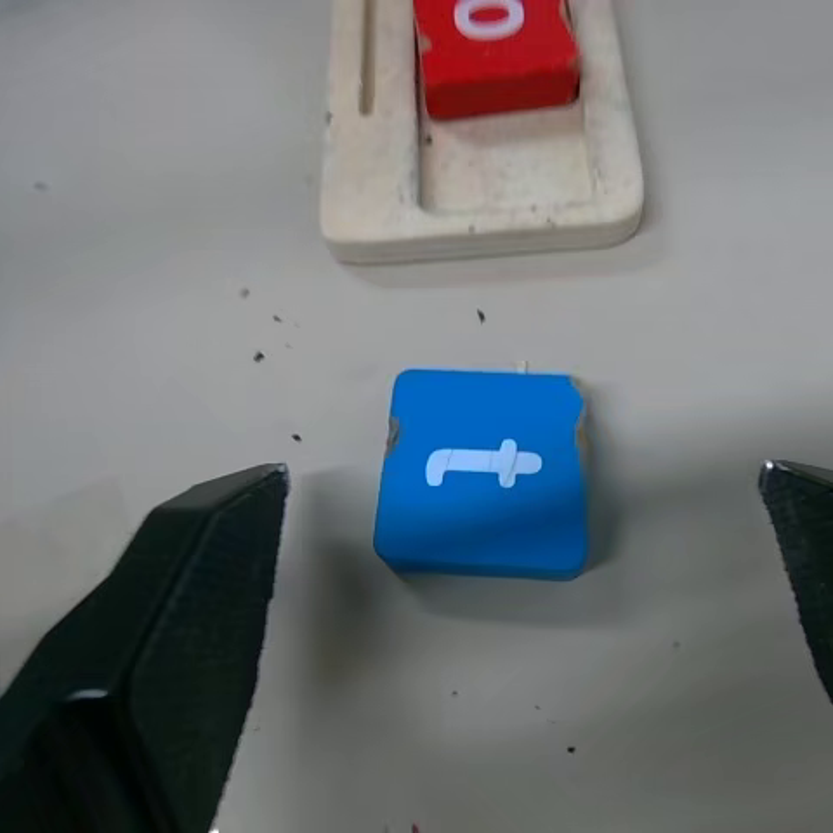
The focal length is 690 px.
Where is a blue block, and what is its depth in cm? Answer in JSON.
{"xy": [481, 485], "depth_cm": 10.7}
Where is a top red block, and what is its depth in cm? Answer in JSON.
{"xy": [497, 56], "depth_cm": 14.3}
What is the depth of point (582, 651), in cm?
10.5
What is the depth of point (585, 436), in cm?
11.5
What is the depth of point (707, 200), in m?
0.142
